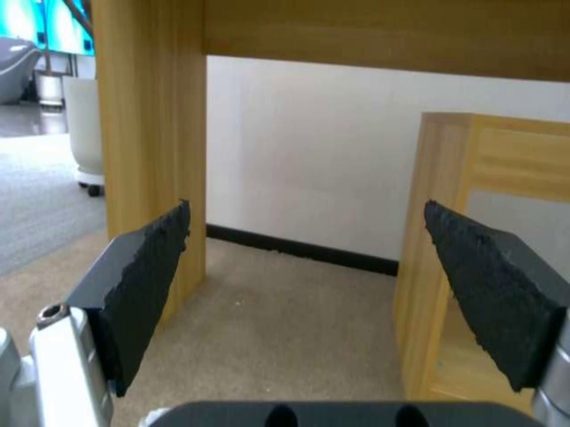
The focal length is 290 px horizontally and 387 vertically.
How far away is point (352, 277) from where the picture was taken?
1.03m

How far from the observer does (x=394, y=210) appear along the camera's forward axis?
1025mm

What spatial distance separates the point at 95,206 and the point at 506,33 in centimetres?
167.2

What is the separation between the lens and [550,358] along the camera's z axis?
0.07m

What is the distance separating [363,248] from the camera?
1074 mm

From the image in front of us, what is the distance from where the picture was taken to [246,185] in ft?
3.73

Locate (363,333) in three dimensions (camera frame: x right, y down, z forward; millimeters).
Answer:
(210, 241, 788)

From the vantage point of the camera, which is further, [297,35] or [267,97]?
[267,97]

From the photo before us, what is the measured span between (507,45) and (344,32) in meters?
0.37

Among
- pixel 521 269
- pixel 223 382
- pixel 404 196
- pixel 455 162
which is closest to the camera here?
pixel 521 269

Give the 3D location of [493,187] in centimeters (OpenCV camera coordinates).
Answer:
(31.4, -3.3, 43.3)

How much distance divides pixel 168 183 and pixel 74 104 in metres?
1.11

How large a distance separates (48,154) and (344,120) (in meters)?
2.41

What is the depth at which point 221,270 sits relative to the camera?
100.8cm

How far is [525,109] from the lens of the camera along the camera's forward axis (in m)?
0.88

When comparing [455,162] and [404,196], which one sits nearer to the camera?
[455,162]

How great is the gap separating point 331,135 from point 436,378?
2.213ft

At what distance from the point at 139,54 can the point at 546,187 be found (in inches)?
28.29

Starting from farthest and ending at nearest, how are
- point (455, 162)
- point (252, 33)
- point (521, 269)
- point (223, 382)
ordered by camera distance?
point (252, 33) > point (223, 382) > point (455, 162) > point (521, 269)

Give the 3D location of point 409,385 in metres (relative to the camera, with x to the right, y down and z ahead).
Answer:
(0.257, 0.265, 0.597)

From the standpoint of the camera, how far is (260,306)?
85.0 cm

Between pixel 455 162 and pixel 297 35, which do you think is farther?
pixel 297 35

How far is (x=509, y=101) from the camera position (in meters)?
0.88
